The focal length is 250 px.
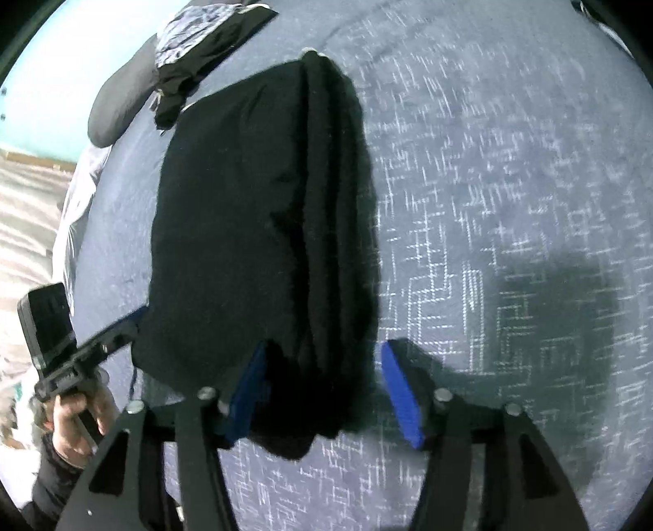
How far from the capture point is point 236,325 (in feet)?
0.48

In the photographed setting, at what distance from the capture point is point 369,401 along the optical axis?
0.12 meters

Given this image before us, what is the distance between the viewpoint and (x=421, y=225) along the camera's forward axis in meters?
0.13

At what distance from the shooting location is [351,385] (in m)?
0.13

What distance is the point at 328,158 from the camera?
0.14 meters

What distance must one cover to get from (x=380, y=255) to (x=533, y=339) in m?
0.10

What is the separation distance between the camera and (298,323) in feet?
0.42

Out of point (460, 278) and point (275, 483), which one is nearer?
point (460, 278)

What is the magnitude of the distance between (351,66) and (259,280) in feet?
0.66

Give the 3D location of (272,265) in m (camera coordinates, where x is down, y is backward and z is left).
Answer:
(0.000, -0.139, 0.030)

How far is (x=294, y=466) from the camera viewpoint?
0.13 meters

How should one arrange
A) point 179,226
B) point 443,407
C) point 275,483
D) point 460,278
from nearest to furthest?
point 443,407 → point 460,278 → point 275,483 → point 179,226

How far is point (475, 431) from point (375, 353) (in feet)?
0.24

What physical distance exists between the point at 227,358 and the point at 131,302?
0.30 meters

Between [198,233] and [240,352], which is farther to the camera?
[198,233]

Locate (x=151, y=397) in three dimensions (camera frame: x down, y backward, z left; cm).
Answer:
(17.4, -24.6, 23.7)

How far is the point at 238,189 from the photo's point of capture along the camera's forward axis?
0.519 ft

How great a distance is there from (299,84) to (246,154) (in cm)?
6.8

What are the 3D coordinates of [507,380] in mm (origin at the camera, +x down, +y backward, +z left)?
(55, -93, -90)

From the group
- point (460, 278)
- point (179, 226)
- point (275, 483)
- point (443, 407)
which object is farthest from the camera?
point (179, 226)

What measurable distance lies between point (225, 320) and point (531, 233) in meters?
0.18

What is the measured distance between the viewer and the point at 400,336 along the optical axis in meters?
0.12

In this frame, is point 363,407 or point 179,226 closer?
point 363,407
